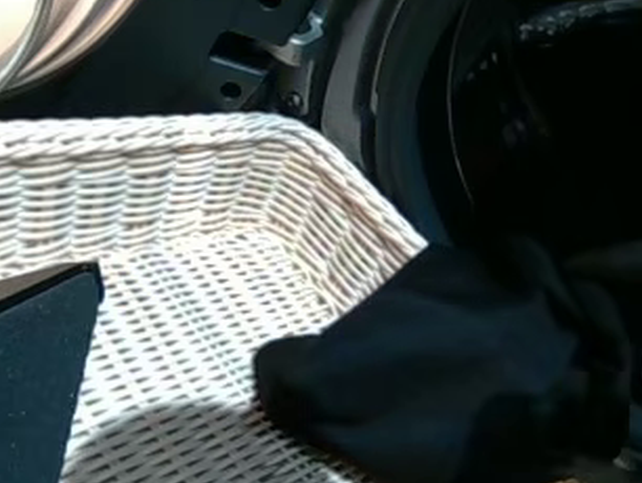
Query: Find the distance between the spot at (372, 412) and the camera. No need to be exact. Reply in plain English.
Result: Close to 366 millimetres.
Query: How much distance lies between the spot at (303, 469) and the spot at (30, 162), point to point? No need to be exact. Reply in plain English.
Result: Close to 177 millimetres.
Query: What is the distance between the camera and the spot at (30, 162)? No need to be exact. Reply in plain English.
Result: Looks like 339 millimetres.
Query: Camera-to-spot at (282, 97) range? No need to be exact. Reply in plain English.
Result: I'd estimate 458 millimetres.
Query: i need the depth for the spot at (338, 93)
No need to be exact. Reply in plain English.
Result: Estimated at 451 millimetres.
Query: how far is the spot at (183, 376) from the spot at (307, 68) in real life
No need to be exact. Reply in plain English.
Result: Roughly 183 millimetres.
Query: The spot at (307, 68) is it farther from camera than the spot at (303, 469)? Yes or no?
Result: Yes
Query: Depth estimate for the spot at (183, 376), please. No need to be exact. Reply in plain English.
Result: The camera is 374 millimetres from the spot at (183, 376).
